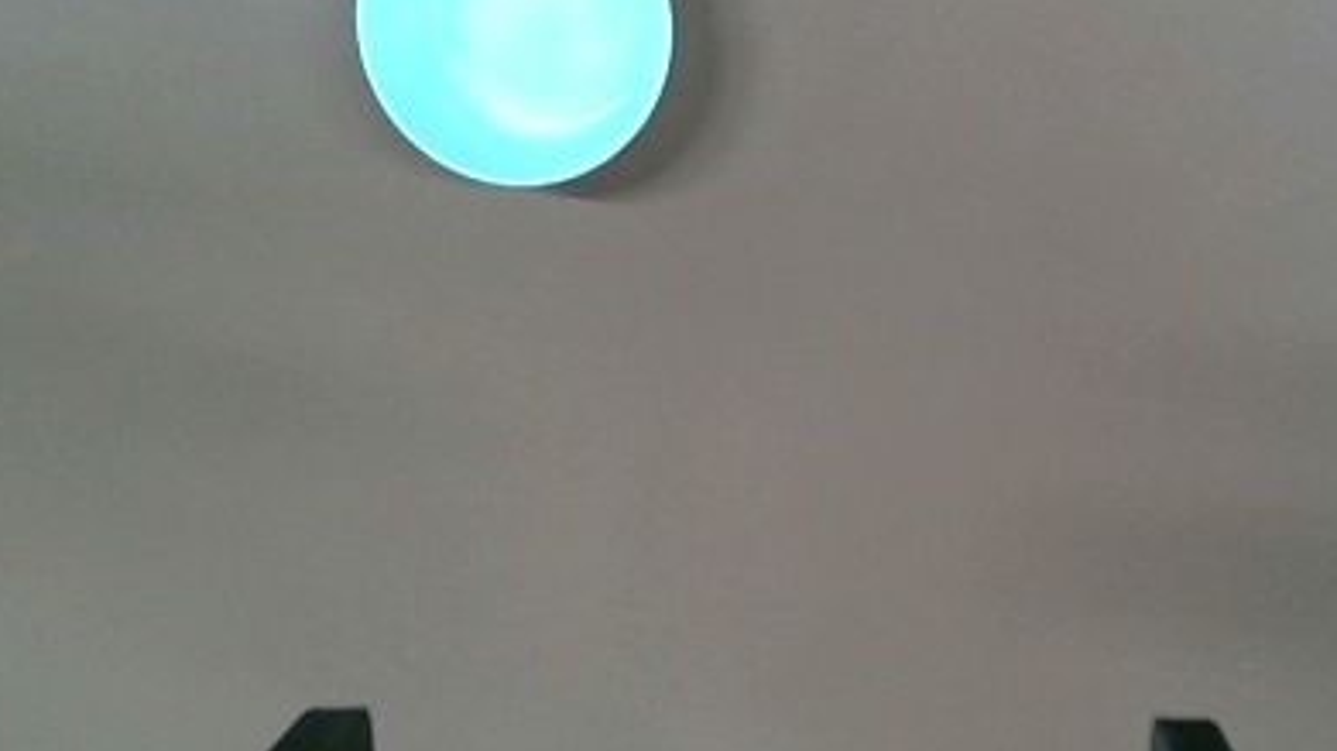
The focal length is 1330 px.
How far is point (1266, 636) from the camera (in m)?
0.566
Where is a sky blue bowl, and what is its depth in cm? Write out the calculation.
Pixel: (512, 18)
Opposite edges: (358, 24), (673, 24)
Size in the image = 673 - 358 = 315 px
Real size ≈ 11.9 cm
Depth = focal length × real size / size in the image = 1330 × 11.9 / 315 = 50.2 cm
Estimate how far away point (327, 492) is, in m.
0.577
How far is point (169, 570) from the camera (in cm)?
58.9
